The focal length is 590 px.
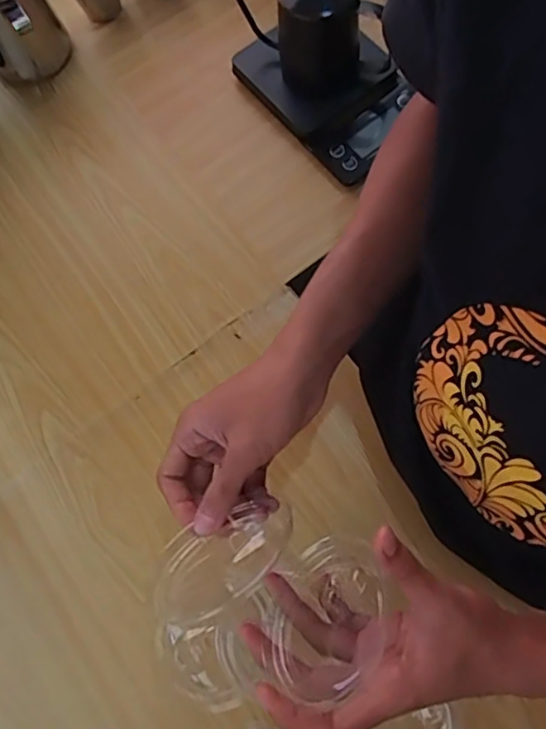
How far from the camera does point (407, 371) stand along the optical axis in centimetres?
44.4

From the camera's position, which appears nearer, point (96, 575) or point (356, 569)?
point (356, 569)

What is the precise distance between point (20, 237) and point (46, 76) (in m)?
0.190

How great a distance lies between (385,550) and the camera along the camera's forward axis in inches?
13.48

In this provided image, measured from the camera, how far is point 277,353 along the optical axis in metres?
0.407

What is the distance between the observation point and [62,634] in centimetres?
48.7

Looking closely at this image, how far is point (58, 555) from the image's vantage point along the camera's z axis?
0.510 m

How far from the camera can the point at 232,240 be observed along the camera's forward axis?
1.886 ft

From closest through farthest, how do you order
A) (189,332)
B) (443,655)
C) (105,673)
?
1. (443,655)
2. (105,673)
3. (189,332)

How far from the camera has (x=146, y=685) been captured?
475 mm

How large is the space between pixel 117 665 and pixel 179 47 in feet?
1.978

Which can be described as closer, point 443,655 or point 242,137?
point 443,655

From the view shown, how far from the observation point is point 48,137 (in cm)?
61.8

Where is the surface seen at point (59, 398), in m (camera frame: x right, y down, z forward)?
(-0.190, 0.029, 0.541)

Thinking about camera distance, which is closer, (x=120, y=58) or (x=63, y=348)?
(x=63, y=348)

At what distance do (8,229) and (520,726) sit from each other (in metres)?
0.610

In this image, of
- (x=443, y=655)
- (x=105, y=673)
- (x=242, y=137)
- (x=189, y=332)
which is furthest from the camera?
(x=242, y=137)

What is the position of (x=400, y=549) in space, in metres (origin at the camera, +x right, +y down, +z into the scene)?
(0.075, 0.107, 0.348)

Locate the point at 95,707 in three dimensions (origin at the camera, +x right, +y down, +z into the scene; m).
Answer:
(-0.134, 0.260, 0.477)

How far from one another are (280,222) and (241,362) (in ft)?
0.475

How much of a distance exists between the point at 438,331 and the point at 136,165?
1.251 feet

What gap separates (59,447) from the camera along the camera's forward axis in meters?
0.533

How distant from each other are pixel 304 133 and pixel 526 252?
0.269 m
